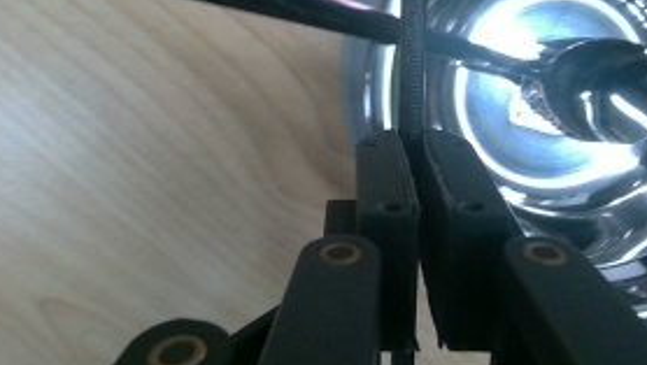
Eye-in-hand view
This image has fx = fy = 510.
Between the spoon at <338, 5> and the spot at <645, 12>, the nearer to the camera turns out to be the spoon at <338, 5>.
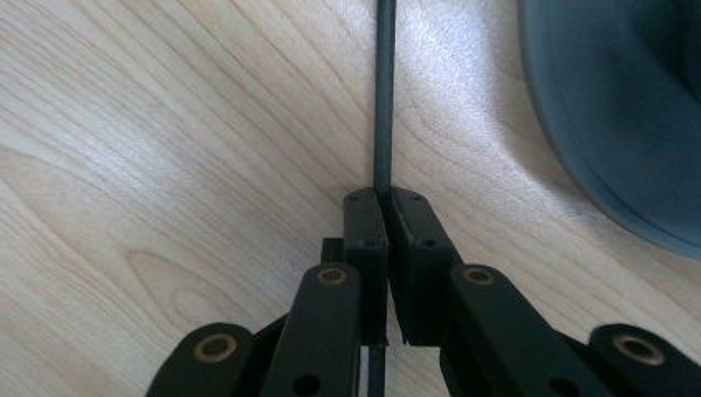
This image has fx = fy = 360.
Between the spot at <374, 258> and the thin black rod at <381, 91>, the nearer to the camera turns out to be the spot at <374, 258>.
